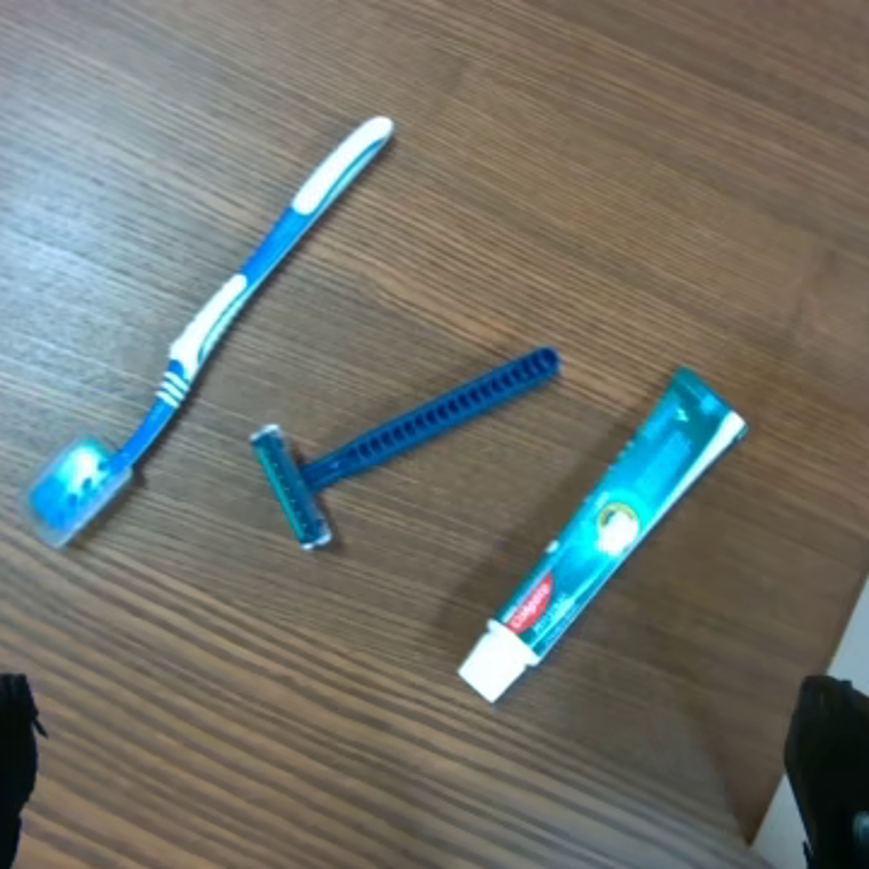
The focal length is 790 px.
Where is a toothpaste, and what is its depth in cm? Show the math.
Position in the image: (691, 430)
Edge pixels: (464, 676), (716, 396)
Span in the image = √((716 − 464)² + (676 − 396)²) = 377 px
Real span ≈ 14.2 cm
Depth = focal length × real span / span in the image = 790 × 14.2 / 377 = 29.8 cm
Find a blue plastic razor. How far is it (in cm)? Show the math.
Position in the image: (529, 370)
Edge pixels: (275, 495), (559, 360)
Span in the image = √((559 − 275)² + (495 − 360)²) = 314 px
Real span ≈ 11.3 cm
Depth = focal length × real span / span in the image = 790 × 11.3 / 314 = 28.4 cm
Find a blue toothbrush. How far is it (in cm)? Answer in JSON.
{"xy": [85, 474], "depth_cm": 26.0}
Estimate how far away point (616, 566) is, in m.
0.281
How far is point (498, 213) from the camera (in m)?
0.298
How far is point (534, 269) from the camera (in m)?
0.298
